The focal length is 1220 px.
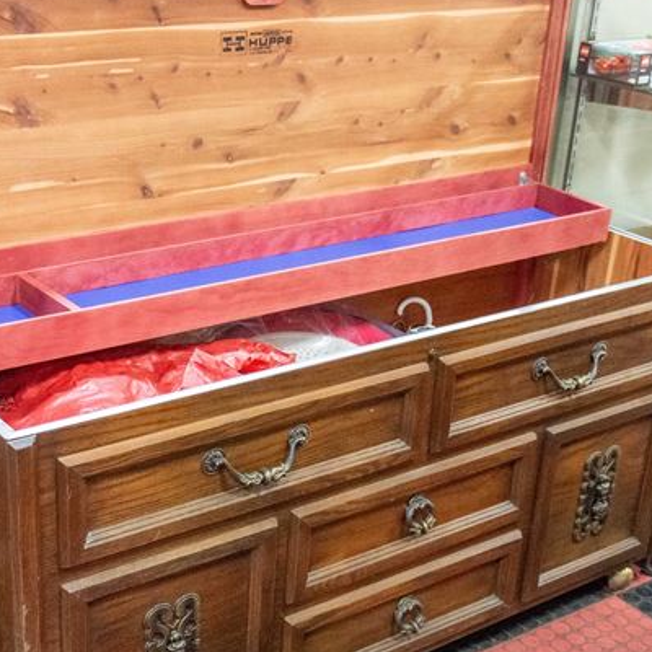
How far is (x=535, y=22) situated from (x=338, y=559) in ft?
4.05

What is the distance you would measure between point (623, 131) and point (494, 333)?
1021mm

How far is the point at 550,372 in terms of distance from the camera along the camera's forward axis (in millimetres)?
2233

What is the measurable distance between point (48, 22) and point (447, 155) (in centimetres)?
95

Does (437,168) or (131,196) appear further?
(437,168)

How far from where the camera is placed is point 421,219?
2483 millimetres

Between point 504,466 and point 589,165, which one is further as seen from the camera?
point 589,165

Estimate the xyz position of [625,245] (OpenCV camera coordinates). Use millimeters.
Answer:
(622, -167, 2575)

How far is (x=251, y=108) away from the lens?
2.20 meters

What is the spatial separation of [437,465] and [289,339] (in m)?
0.35

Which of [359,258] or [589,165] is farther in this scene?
[589,165]

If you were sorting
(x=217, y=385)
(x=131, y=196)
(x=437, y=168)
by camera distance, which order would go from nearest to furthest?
(x=217, y=385), (x=131, y=196), (x=437, y=168)

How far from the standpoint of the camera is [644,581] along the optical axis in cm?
266

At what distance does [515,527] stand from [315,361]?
66 centimetres

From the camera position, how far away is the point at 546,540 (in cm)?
239

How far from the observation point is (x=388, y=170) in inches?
96.7

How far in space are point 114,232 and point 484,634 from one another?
1.09 m

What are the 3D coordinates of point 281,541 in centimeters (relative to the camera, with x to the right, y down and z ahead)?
(-7, 35, 193)

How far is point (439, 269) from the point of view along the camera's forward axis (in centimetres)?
228

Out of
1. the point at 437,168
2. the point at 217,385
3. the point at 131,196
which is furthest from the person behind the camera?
the point at 437,168

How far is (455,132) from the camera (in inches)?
100

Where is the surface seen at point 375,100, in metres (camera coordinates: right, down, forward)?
(0.10, -0.44, 2.38)

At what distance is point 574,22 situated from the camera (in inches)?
107
